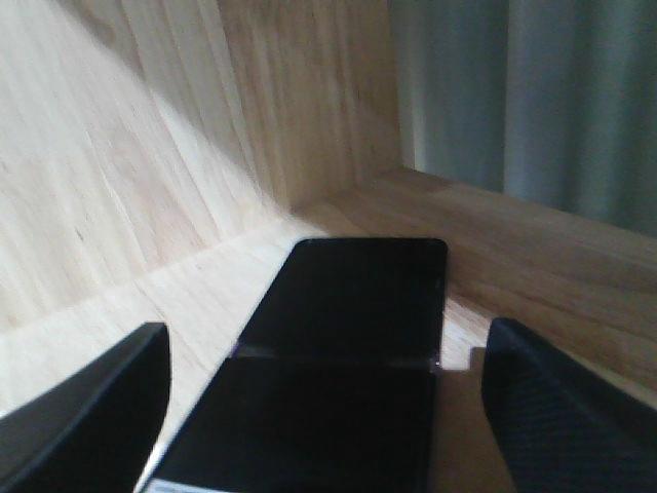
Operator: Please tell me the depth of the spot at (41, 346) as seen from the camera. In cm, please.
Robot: About 22.8 cm.
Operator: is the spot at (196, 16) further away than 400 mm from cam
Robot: No.
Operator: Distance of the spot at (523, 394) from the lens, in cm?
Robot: About 10.1 cm.
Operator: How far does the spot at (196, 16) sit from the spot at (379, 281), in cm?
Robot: About 15.4 cm.
